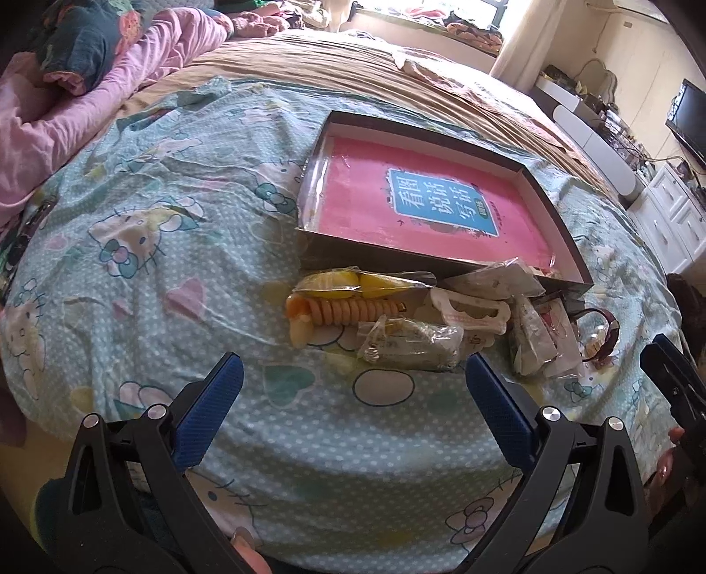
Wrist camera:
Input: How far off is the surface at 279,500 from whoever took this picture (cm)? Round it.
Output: That's 11 cm.
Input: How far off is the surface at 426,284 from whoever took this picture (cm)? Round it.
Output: Around 17 cm.
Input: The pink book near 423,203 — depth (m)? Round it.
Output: About 0.27 m from the camera.
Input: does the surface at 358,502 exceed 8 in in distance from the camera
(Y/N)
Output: N
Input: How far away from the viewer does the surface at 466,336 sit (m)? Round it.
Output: 0.17 m.
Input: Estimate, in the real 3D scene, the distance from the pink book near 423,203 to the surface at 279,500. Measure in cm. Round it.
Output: About 28 cm.
